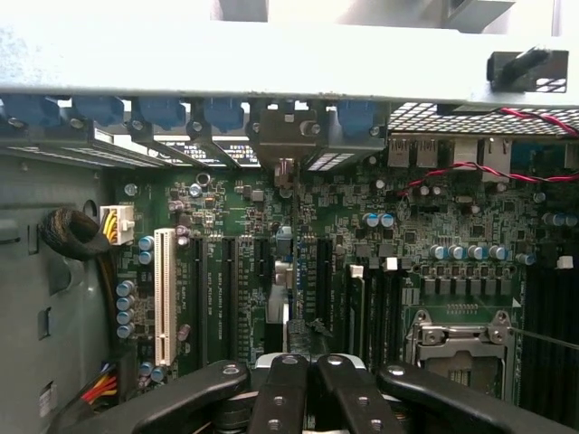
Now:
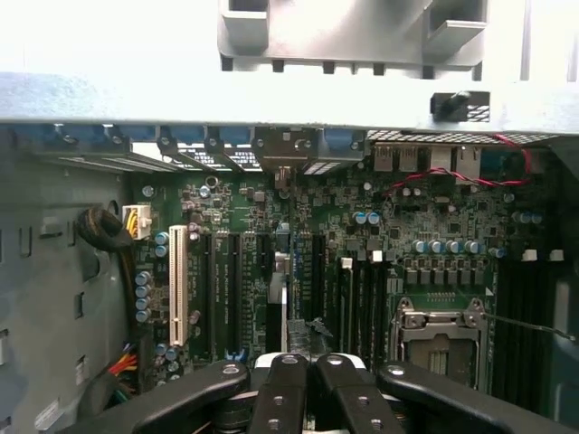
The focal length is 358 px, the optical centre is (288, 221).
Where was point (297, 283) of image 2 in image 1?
[300, 295]
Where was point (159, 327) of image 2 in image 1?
[144, 344]
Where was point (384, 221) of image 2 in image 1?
[398, 224]
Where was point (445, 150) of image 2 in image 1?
[471, 142]
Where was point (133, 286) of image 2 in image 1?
[114, 297]
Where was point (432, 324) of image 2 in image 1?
[453, 339]
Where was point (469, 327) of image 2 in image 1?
[495, 343]
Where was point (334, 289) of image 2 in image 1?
[342, 300]
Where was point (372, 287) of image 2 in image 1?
[385, 299]
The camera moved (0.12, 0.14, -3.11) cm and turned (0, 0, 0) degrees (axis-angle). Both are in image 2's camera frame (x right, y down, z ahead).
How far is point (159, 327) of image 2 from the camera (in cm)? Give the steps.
Same point in image 1: (144, 344)
Lens distortion: small
With the camera's turn undone = (144, 344) rotated by (0, 0, 0) degrees = (144, 344)
Parallax in y = 344 - 327 = 17 px
Pixels from centre = 344 - 221 = 123 px
Depth = (focal length · move down - pixels from centre · move ahead) / parallax = (358 · 0.14 - 123 · (-3.11)) / 17 = (50.12 - (-382.53)) / 17 = 432.65 / 17 = 25.4 cm
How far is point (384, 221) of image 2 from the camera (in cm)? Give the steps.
Same point in image 1: (398, 224)
Lens distortion: small
With the camera's turn undone = (398, 224) rotated by (0, 0, 0) degrees = (398, 224)
Parallax in x = 398 - 384 = 14 px
Pixels from centre = 398 - 288 = 110 px
Depth = (focal length · move right - pixels from centre · move ahead) / parallax = (358 · 0.12 - 110 · (-3.11)) / 14 = (42.96 - (-342.1)) / 14 = 385.06 / 14 = 27.5 cm
